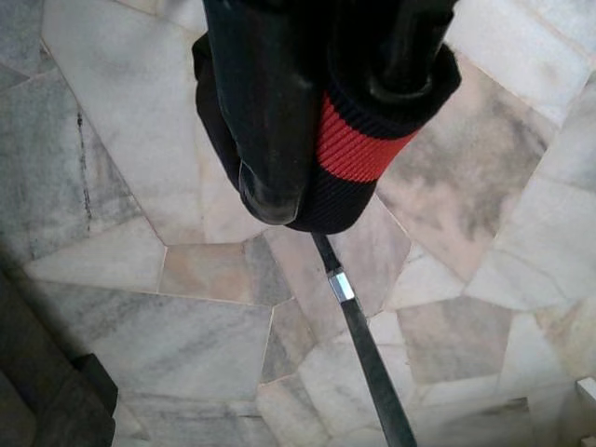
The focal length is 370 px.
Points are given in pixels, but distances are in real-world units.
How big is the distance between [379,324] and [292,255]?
0.883ft

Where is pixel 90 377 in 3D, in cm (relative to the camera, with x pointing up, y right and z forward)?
(-31.0, -43.5, 77.6)

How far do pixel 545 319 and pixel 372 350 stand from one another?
800mm

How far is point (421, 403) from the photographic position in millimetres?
954

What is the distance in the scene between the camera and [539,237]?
0.81 metres

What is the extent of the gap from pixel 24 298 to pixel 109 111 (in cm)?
43.6

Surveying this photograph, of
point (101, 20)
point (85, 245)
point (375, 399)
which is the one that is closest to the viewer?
point (375, 399)

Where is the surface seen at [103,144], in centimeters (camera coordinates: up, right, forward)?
(15.1, -34.6, 66.0)

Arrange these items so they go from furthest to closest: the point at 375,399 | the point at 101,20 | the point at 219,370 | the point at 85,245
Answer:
the point at 219,370, the point at 85,245, the point at 101,20, the point at 375,399

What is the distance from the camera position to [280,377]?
0.88 metres

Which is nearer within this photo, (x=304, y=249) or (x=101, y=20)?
(x=101, y=20)

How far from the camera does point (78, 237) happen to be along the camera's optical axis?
2.360 feet

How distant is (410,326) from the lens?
862 millimetres

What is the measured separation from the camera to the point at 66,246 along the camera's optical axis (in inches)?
28.52

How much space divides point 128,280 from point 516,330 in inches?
35.21

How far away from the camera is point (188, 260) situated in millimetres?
756

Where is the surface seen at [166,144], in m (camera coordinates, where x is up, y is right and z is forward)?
(0.152, -0.237, 0.669)

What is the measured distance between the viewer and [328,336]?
2.794 ft

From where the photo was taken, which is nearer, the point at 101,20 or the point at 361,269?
the point at 101,20

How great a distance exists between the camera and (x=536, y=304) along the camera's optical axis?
2.865ft

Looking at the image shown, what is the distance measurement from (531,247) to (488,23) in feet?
1.54

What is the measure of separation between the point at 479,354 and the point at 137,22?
3.284 feet

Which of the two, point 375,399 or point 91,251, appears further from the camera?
point 91,251
